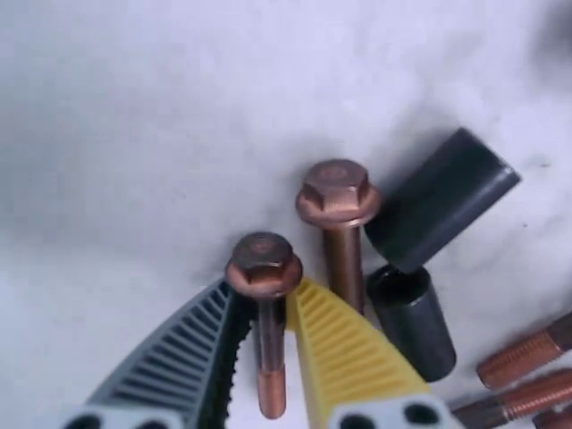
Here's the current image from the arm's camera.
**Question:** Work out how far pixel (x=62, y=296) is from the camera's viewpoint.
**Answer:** 13.4 centimeters

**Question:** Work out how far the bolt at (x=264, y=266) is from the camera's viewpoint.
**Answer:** 10.1 centimeters

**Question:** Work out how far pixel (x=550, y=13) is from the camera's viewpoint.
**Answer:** 8.7 centimeters

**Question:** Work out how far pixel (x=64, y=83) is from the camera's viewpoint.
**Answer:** 10.0 centimeters

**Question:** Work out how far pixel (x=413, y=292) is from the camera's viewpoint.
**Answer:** 10.9 centimeters

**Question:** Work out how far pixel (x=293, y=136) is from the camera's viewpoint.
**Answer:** 10.4 centimeters

